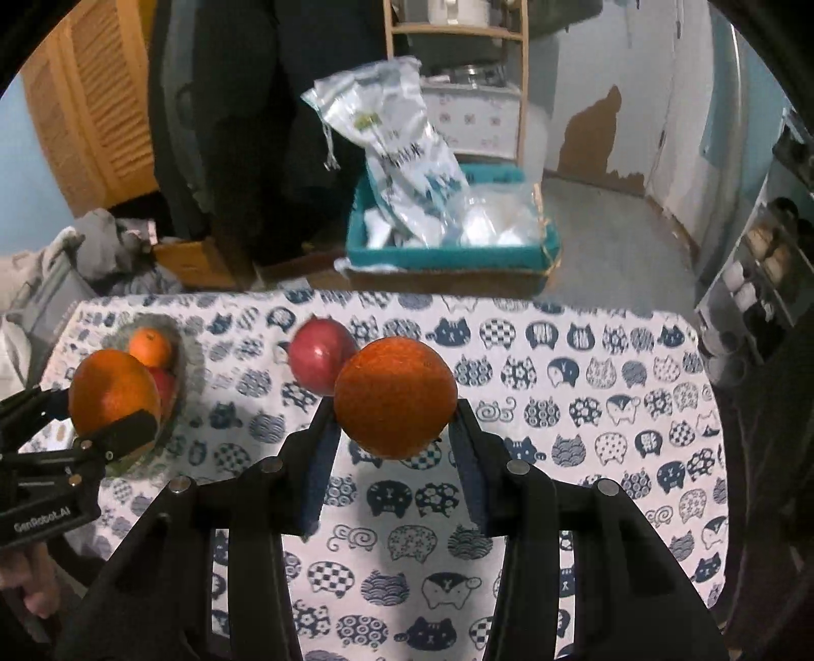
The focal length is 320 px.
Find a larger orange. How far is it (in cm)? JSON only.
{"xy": [397, 391], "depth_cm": 9.8}
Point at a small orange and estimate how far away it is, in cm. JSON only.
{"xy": [148, 345], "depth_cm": 31.6}
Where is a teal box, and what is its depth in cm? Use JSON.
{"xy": [507, 258], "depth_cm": 46.7}
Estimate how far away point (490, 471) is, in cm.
7.7
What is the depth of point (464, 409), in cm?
10.8
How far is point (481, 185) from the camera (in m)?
0.45
